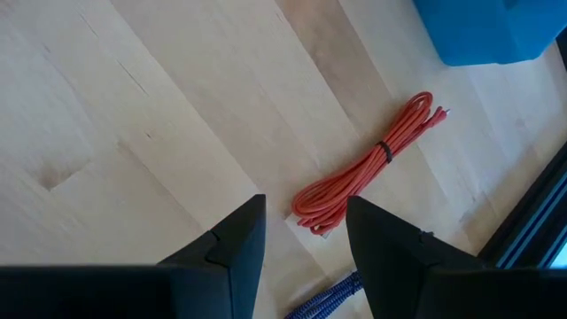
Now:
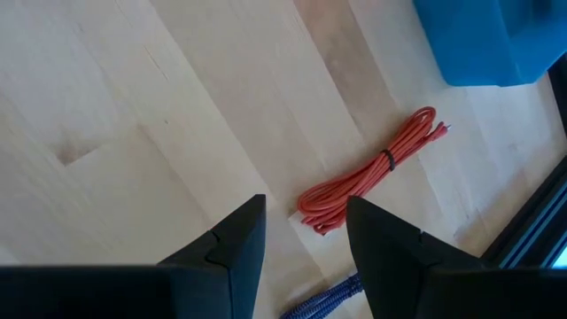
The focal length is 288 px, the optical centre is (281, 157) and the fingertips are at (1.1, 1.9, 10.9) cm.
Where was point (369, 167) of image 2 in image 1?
[365, 161]
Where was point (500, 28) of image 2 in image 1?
[498, 7]
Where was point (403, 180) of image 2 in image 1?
[402, 170]
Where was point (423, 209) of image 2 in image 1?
[426, 197]
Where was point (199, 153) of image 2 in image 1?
[185, 164]
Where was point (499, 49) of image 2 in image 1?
[497, 25]
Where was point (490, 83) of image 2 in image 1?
[490, 61]
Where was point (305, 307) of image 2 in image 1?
[308, 306]
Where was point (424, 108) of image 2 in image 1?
[421, 94]
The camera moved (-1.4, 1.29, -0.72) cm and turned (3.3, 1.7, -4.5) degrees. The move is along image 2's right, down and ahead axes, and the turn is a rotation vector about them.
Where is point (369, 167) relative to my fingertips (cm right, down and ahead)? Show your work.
Same point in image 1: (365, 161)
Lens distortion: small
With the camera's turn undone = (365, 161) rotated by (-3.3, -1.7, 4.5) degrees = (355, 184)
Parallax in y = 184 − 167 = 17 px
Pixels from centre = 184 − 157 = 27 px
Depth = (focal length × move down − pixels from centre × move ahead) ÷ parallax = (288 × 1.29 − 27 × (-0.72)) ÷ 17 = (371.52 − (-19.44)) ÷ 17 = 390.96 ÷ 17 = 23.0 cm
Right of the camera = (x − centre x) × depth ÷ focal length = (369 − 281) × 23.0 ÷ 288 = 7.0 cm
Down from the camera = (y − centre y) × depth ÷ focal length = (167 − 157) × 23.0 ÷ 288 = 0.8 cm
From the fingertips = (right, down, depth) − fingertips = (7.0, 0.8, 23.0) − (1.1, 1.9, 10.9) = (5.9, -1.1, 12.1) cm
If I closed now, would that point be between the fingertips? no
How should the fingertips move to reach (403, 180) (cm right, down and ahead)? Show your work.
Same point in image 1: (402, 170)
Lens distortion: small
With the camera's turn undone = (402, 170) rotated by (-3.3, -1.7, 4.5) degrees = (391, 195)
Parallax in y = 195 − 180 = 15 px
Pixels from centre = 195 − 157 = 38 px
Depth = (focal length × move down − pixels from centre × move ahead) ÷ parallax = (288 × 1.29 − 38 × (-0.72)) ÷ 15 = (371.52 − (-27.36)) ÷ 15 = 398.88 ÷ 15 = 26.6 cm
Right of the camera = (x − centre x) × depth ÷ focal length = (403 − 281) × 26.6 ÷ 288 = 11.3 cm
Down from the camera = (y − centre y) × depth ÷ focal length = (180 − 157) × 26.6 ÷ 288 = 2.1 cm
From the fingertips = (right, down, depth) − fingertips = (11.3, 2.1, 26.6) − (1.1, 1.9, 10.9) = (10.2, 0.2, 15.7) cm
If I closed now, would that point be between the fingertips? no
